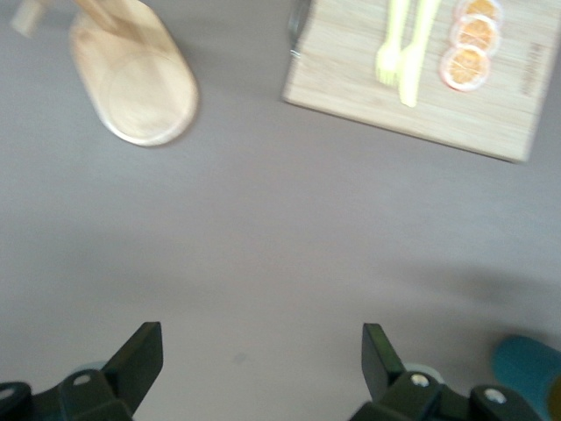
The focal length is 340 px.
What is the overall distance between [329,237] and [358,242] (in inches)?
1.62

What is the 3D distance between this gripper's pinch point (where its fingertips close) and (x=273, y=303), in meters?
0.308

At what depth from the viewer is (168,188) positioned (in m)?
0.474

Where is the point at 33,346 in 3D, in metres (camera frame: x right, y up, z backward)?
(-0.353, -0.186, -0.476)

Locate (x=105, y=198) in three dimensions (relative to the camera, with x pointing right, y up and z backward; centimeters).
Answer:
(-25.1, 2.2, -47.7)

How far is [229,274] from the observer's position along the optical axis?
1.539 ft

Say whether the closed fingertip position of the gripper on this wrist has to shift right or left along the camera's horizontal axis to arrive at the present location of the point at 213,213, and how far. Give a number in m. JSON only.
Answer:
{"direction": "left", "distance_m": 0.087}

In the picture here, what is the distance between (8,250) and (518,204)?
0.715m

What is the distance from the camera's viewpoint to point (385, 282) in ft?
1.515

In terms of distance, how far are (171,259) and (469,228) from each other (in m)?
0.411

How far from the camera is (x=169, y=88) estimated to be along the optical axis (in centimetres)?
46.8

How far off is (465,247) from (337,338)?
21.3cm

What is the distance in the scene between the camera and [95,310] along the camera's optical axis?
474 millimetres

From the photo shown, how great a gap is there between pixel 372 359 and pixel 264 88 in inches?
16.46

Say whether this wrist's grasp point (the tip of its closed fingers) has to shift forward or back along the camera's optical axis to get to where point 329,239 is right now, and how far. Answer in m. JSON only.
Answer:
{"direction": "forward", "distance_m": 0.301}

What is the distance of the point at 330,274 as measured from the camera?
1.524 feet

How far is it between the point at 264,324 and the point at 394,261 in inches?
7.77

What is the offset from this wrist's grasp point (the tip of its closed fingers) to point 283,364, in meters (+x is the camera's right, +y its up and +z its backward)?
(0.011, -0.143, -0.300)

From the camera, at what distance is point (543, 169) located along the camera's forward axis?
0.458 m

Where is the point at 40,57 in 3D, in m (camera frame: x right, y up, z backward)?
(-0.348, 0.225, -0.484)

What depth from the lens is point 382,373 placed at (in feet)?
0.379

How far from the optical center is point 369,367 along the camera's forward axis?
0.448ft
